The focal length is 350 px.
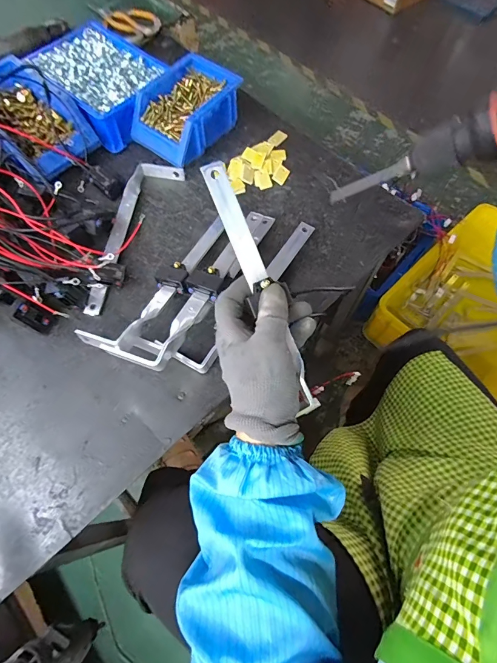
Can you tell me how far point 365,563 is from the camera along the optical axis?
1.271 feet

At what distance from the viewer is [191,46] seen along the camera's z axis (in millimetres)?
724

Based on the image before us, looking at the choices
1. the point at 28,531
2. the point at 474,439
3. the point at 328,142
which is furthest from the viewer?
the point at 328,142

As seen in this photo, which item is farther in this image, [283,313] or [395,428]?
[395,428]

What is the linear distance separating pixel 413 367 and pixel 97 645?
1.03 metres

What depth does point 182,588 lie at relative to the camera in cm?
26.7

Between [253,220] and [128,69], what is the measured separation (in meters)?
0.34

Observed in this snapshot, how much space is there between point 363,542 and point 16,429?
0.42m

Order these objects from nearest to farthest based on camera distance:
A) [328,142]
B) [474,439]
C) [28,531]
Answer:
[28,531]
[474,439]
[328,142]

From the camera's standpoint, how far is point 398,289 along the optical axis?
4.298ft

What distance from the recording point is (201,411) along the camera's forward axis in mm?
397

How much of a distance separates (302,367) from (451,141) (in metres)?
0.21

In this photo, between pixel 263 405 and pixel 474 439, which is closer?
pixel 263 405

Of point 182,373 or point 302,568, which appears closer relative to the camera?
point 302,568

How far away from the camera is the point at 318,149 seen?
565mm

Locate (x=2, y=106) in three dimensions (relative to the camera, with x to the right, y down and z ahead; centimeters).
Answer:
(-37.3, -34.1, 53.7)

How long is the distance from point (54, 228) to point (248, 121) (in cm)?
35.3

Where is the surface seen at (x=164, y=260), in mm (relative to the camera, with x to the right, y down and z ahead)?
(-114, -96, 480)

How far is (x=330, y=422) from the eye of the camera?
43.79 inches

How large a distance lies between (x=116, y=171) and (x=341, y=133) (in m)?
1.53

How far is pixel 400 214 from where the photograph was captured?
50.3cm

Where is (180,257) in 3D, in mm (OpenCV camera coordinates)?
(-92, -101, 484)

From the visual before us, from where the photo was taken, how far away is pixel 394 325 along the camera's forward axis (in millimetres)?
1084
